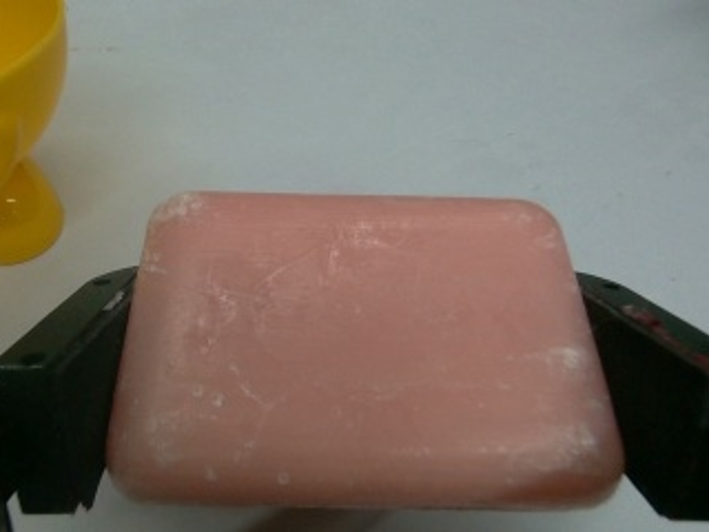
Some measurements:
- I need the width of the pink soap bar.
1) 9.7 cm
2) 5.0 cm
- 2
